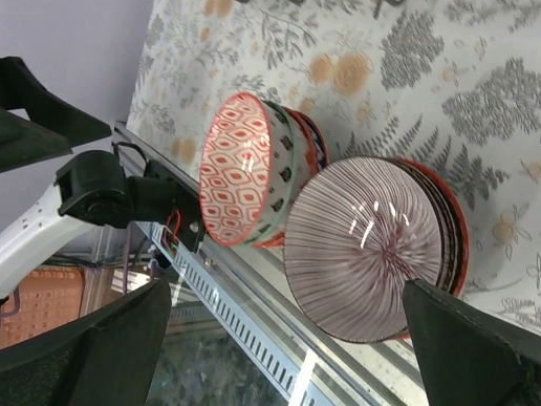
Query: For this photo, is pixel (391, 236) or pixel (210, 30) closer to the camera? Reply in plain English.
Result: Going with pixel (391, 236).
Query: In the actual world, pixel (60, 70) is how far from pixel (221, 18)? (Unit: cm) Round it. Reply in plain English.
Result: I'd say 36 centimeters.
Query: distance from camera to pixel (60, 70)? (Unit: cm) Round it. Reply in plain English.
Result: Roughly 75 centimeters from the viewpoint.
Query: Which of pixel (90, 212) and pixel (257, 147) is at the greater distance from the camera? Reply in plain English.
Result: Pixel (90, 212) lies farther out.
Query: Give the depth of pixel (182, 389) relative to the camera. (Unit: cm) Round it. Reply in plain English.
Result: It's 56 centimeters away.
Query: How far does the camera sit from pixel (221, 18)? (Unit: cm) Round it. Reply in plain English.
Result: Pixel (221, 18) sits about 56 centimeters away.
